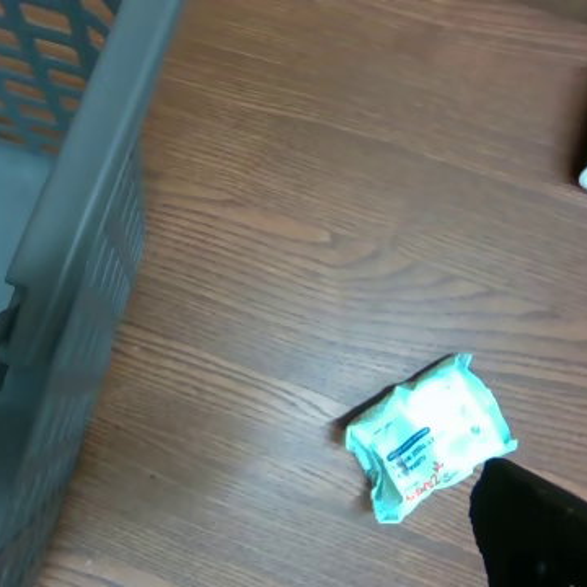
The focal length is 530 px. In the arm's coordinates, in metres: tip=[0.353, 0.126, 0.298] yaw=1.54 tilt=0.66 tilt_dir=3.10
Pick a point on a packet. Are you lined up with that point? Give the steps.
Packet: pixel (431, 431)
Where the gripper would land, going straight down: (210, 422)
Gap right in the image ≈ 0.153 m
Gap up in the image ≈ -0.003 m
Image right, in the arm's axes = (cos(yaw), sin(yaw)) = (cos(1.54), sin(1.54)) = (0.031, 1.000)
Image up, in the arm's axes = (-sin(yaw), cos(yaw)) = (-1.000, 0.031)
Move = gap right × image right + gap up × image up = 0.153 × (0.031, 1.000) + (-0.003) × (-1.000, 0.031) = (0.008, 0.153) m
Target = tip + move = (0.353, 0.126) + (0.008, 0.153) = (0.361, 0.279) m
Distance to move = √(0.008² + 0.153²) = 0.153 m
Lined up (within 0.02 m)? 0.153 ≥ 0.02, so no
